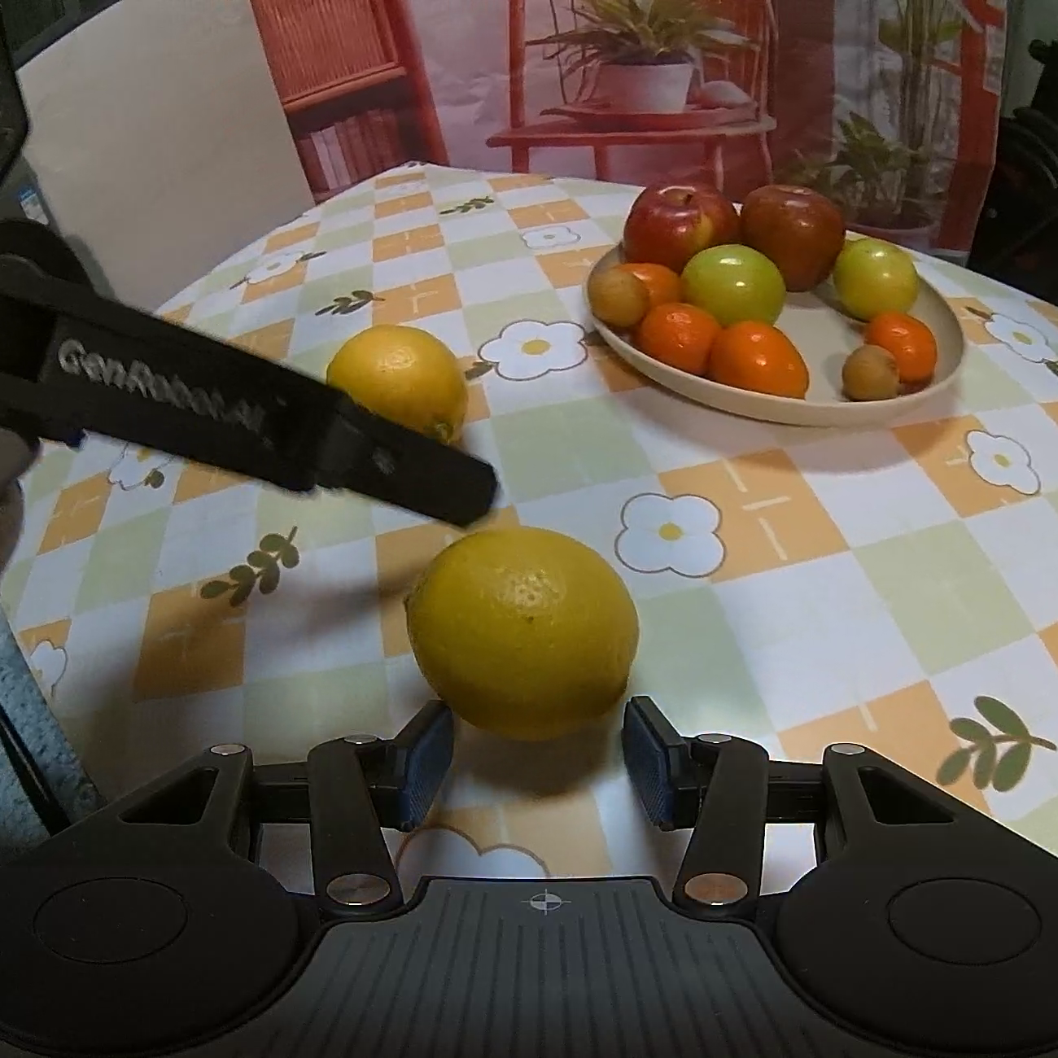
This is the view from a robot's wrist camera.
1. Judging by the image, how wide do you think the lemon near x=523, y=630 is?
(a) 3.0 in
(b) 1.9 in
(b)
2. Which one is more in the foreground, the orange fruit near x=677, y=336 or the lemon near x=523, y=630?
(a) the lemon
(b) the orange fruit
(a)
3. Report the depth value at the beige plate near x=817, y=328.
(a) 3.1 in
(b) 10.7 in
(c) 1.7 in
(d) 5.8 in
(b)
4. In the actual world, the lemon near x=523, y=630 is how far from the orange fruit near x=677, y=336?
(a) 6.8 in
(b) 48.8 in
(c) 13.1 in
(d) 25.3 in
(a)
